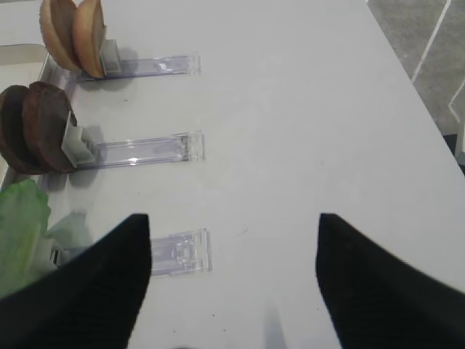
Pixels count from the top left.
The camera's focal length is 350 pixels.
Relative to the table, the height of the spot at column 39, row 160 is 5.4 cm.
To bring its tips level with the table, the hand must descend 20.3 cm.
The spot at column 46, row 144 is 6.5 cm above the table.
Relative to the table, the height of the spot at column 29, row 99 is 9.4 cm.
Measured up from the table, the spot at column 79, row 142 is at 3.7 cm.
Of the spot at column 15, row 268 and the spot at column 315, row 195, the spot at column 315, row 195 is lower.
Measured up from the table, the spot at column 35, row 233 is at 5.5 cm.
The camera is 31.7 cm above the table.
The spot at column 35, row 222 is 5.2 cm above the table.
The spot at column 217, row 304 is 0.0 cm above the table.
